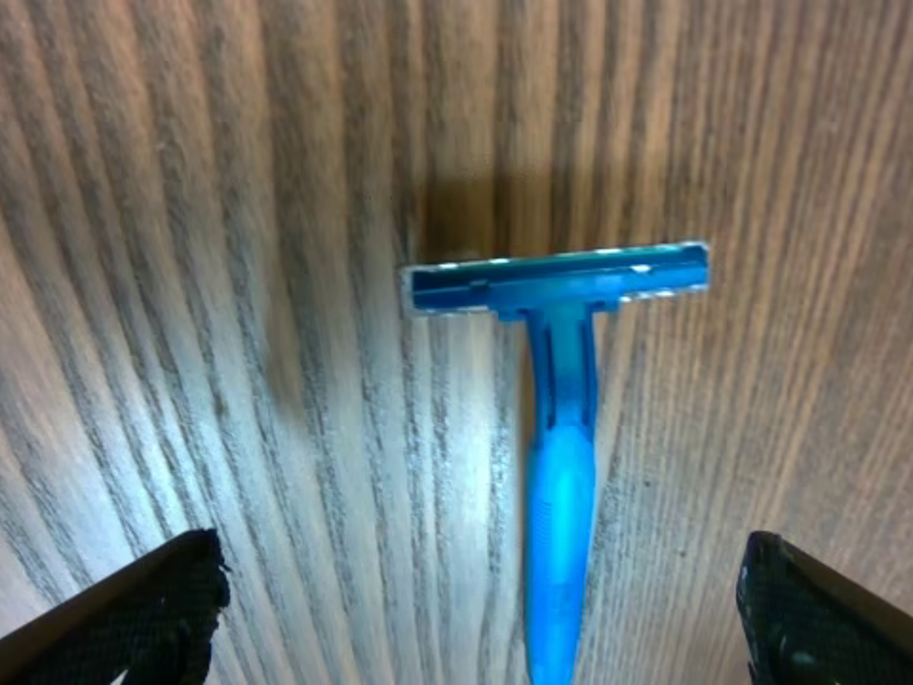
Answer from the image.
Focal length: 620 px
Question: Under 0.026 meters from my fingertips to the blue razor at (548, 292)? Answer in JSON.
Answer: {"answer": false}

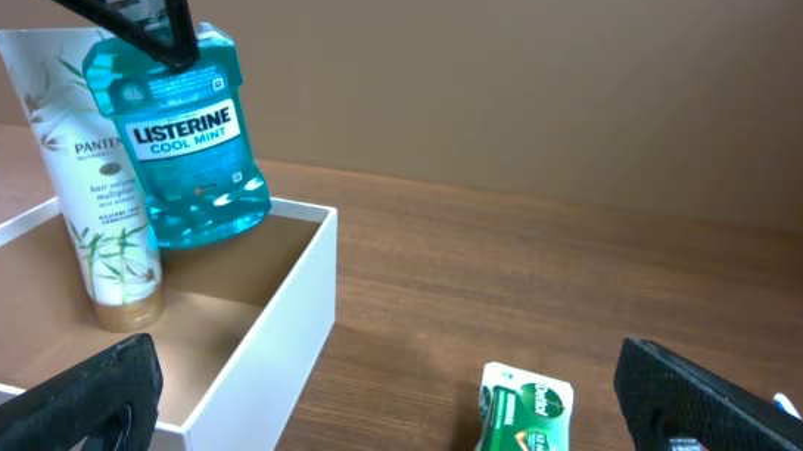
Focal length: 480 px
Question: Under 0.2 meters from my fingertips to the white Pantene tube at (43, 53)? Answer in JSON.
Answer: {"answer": false}

